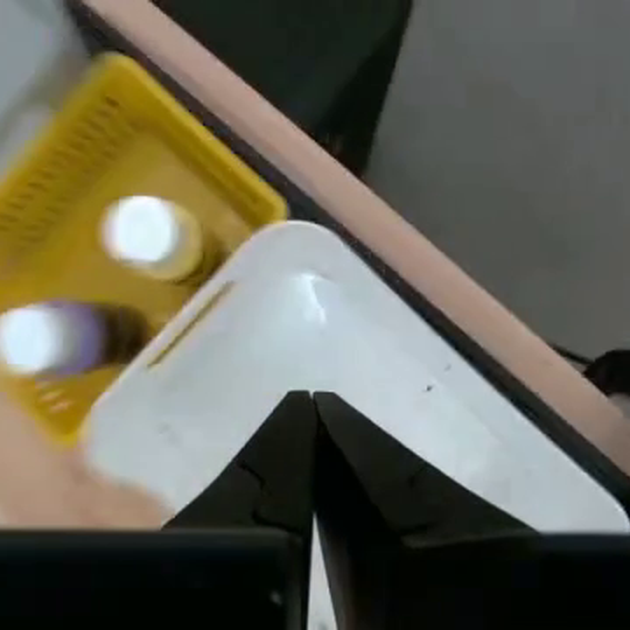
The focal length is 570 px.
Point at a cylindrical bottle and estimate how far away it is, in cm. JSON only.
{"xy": [51, 338], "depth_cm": 21.8}
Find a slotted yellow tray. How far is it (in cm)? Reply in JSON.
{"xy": [125, 146], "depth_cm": 31.0}
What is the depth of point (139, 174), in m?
0.32
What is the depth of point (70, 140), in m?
0.28
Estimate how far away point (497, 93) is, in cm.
114.4
